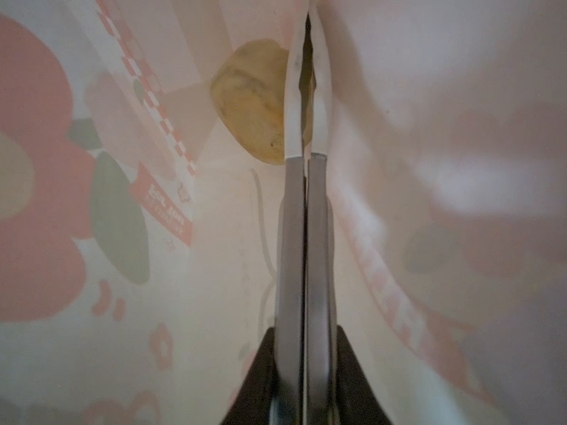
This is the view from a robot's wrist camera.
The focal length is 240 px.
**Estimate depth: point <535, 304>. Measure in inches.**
3.0 in

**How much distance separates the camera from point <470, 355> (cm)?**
10.3 cm

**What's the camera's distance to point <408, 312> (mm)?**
134 mm

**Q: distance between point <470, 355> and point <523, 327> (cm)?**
3.0 cm

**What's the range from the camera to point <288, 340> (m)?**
0.075 m

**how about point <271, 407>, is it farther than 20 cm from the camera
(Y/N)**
N

